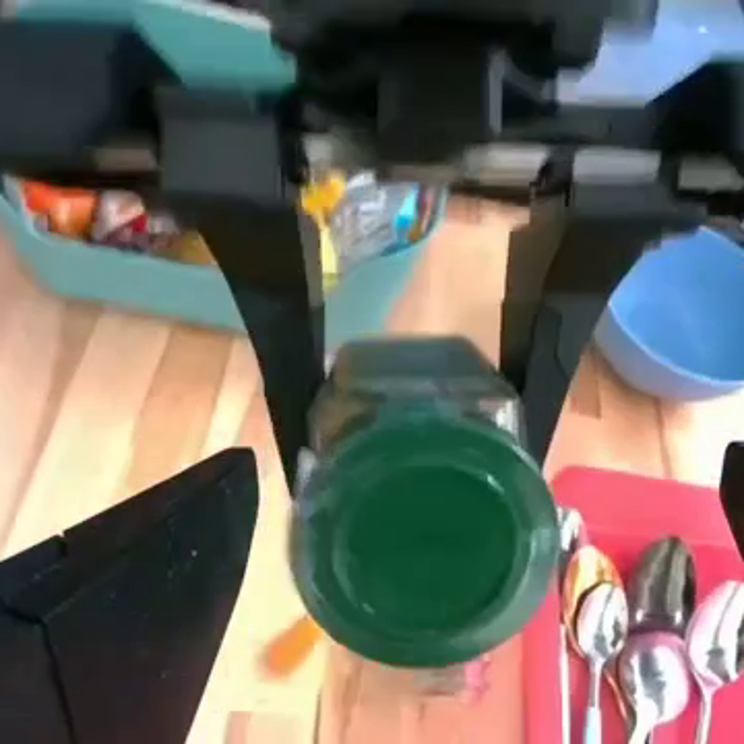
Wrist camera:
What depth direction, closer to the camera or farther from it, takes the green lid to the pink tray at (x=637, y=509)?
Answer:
farther
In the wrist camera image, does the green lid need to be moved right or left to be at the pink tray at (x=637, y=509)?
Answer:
right
